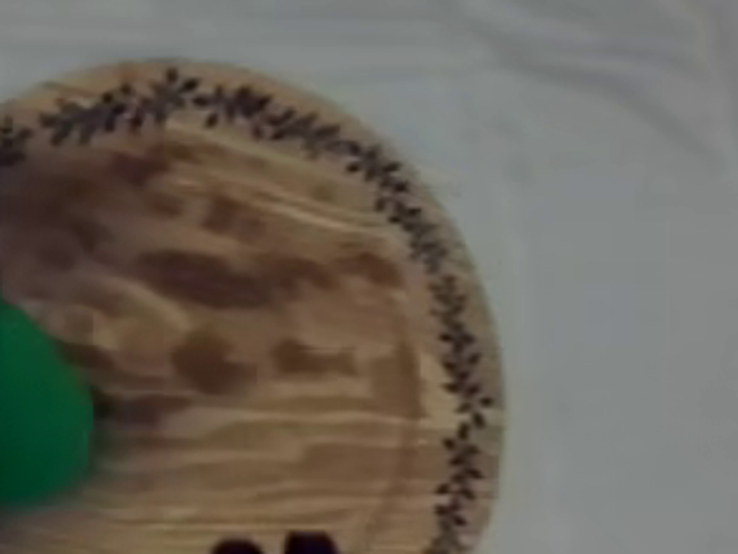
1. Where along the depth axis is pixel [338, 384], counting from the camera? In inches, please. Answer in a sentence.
In camera coordinates, pixel [338, 384] has a depth of 17.7 in.
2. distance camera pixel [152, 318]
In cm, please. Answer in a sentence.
Relative to the camera, pixel [152, 318] sits at a depth of 41.6 cm.
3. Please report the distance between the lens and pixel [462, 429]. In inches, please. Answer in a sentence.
The distance between the lens and pixel [462, 429] is 18.4 in.
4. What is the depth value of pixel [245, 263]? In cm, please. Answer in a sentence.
The z-distance from the camera to pixel [245, 263] is 43.9 cm.
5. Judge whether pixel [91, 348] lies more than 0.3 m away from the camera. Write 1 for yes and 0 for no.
1
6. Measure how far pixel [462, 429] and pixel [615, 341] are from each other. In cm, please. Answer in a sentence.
The Euclidean distance from pixel [462, 429] to pixel [615, 341] measures 11.7 cm.
